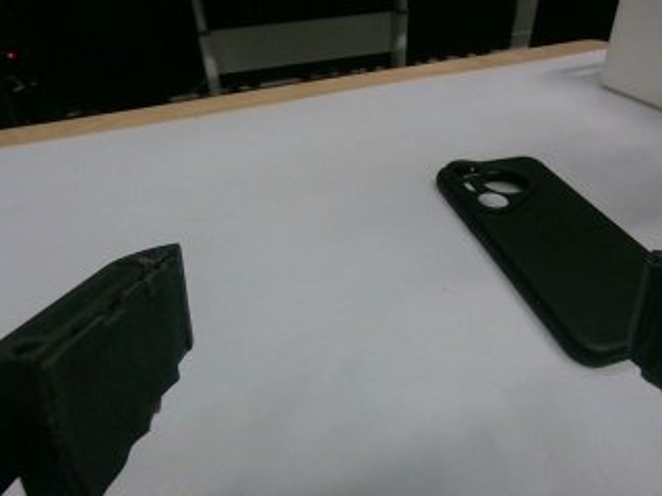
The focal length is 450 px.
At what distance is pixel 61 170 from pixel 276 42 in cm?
151.4

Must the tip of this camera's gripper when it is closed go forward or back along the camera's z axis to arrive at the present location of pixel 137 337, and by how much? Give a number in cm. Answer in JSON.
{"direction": "back", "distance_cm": 3.8}

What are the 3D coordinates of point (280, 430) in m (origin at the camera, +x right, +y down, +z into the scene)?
(-0.018, 0.068, 0.168)

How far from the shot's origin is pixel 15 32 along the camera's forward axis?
5.398ft

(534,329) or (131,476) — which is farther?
(534,329)

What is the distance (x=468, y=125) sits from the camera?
1.215 feet

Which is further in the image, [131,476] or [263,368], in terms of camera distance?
[263,368]

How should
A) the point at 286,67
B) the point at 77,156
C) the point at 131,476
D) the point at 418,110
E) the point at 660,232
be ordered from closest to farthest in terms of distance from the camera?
the point at 131,476, the point at 660,232, the point at 77,156, the point at 418,110, the point at 286,67

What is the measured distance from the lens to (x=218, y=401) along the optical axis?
0.180 metres

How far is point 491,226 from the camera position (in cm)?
24.3

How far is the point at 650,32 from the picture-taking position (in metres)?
0.366

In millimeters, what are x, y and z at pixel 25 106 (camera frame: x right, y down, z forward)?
(-918, -429, 1431)

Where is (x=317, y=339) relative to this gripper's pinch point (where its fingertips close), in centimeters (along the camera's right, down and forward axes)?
(-2.5, 3.3, 8.9)

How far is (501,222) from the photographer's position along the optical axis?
245mm

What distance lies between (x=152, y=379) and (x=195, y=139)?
318mm

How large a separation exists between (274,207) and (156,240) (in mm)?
71

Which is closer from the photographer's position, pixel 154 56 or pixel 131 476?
pixel 131 476

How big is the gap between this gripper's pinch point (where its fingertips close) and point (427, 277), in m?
0.120

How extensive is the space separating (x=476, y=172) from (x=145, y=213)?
0.212m

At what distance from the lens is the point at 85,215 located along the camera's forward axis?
11.27 inches

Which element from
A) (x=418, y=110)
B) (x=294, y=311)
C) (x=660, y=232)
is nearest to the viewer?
(x=294, y=311)

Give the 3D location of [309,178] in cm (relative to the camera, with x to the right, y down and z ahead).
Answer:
(-1.4, -4.8, 31.1)

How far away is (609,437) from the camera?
156mm

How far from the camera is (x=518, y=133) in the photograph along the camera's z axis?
0.355 metres

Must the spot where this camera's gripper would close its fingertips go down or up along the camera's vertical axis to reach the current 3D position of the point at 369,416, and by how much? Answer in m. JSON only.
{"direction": "down", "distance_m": 0.057}

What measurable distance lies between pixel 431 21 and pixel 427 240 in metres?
2.347

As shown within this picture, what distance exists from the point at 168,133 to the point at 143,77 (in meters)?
1.405
